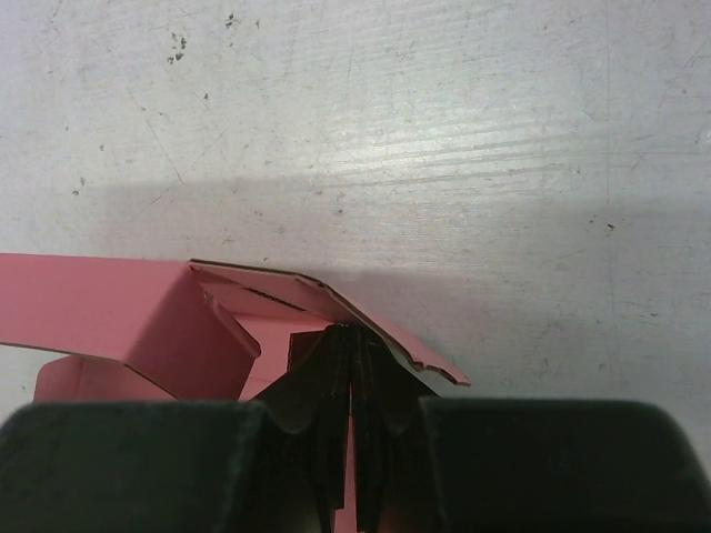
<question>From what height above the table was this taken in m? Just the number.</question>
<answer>0.141</answer>
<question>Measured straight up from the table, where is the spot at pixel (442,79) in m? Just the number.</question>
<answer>0.000</answer>
